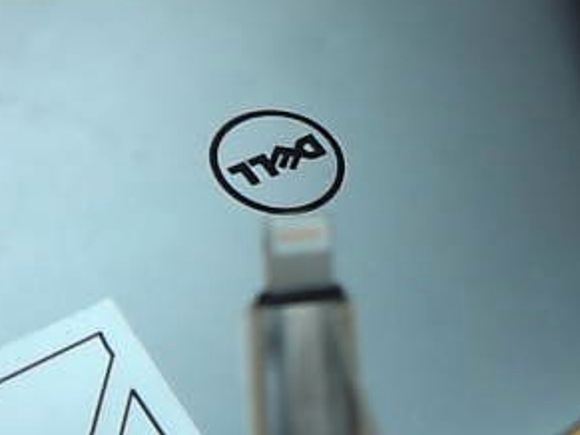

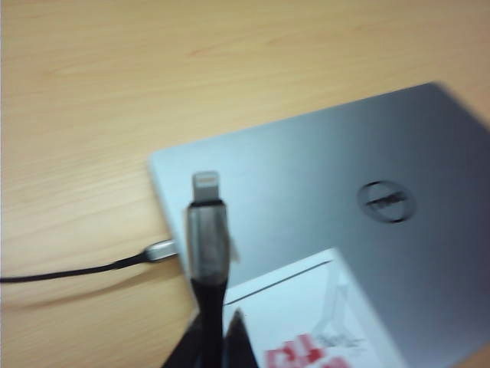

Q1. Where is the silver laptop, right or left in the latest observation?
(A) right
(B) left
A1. (A)

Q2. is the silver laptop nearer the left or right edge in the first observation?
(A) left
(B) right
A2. (A)

